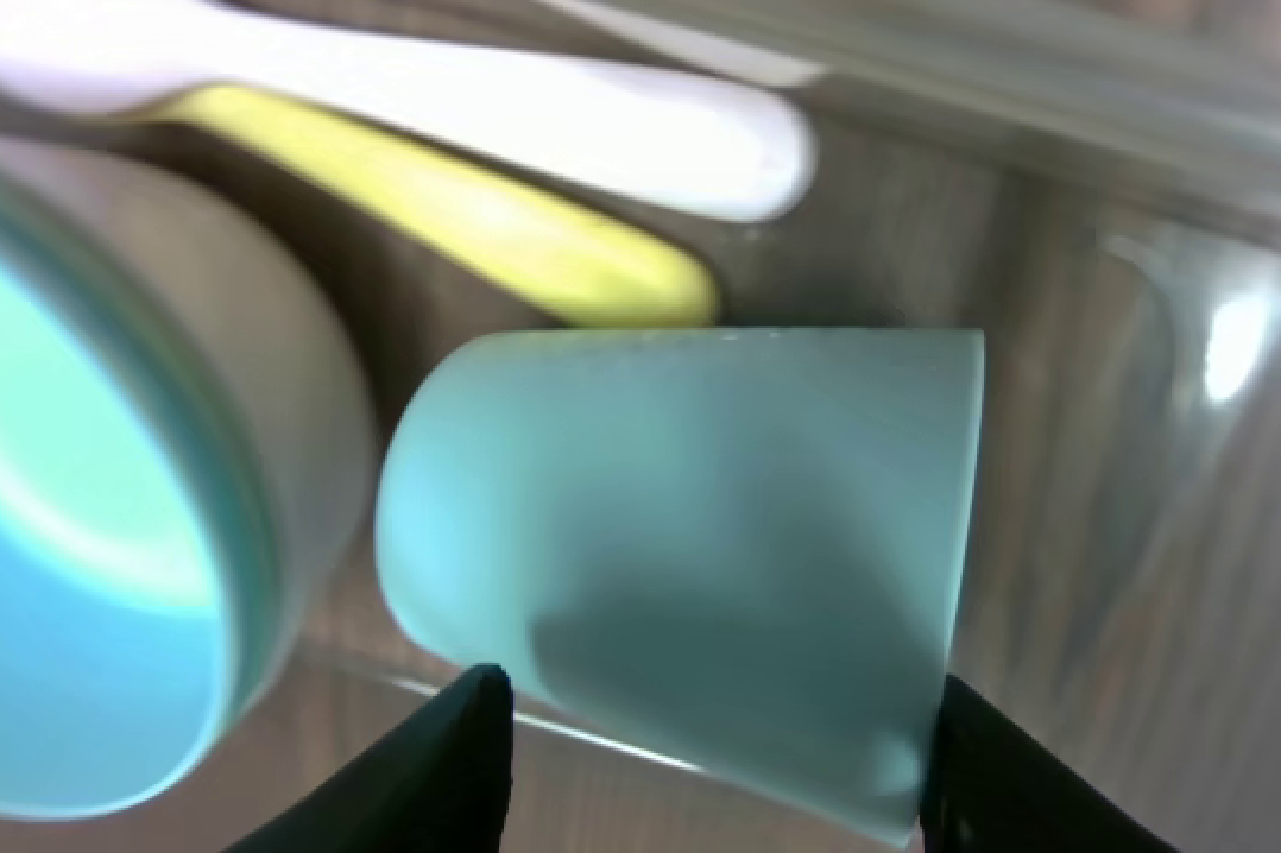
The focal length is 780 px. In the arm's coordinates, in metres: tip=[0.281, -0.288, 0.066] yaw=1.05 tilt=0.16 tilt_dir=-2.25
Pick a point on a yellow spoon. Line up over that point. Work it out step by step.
Yellow spoon: pixel (576, 260)
Spot straight below the gripper: (712, 691)
Gap right in the image ≈ -0.035 m
Gap up in the image ≈ 0.040 m
Image right, in the arm's axes = (cos(yaw), sin(yaw)) = (cos(1.05), sin(1.05)) = (0.498, 0.867)
Image up, in the arm's axes = (-sin(yaw), cos(yaw)) = (-0.867, 0.498)
Move = gap right * image right + gap up * image up = -0.035 * (0.498, 0.867) + 0.040 * (-0.867, 0.498) = (-0.052, -0.010) m
Target = tip + move = (0.281, -0.288) + (-0.052, -0.010) = (0.229, -0.298) m
Length of the move = sqrt((-0.052)^2 + (-0.010)^2) = 0.053 m
Lined up before the move (within 0.02 m)? 0.053 >= 0.02, so no
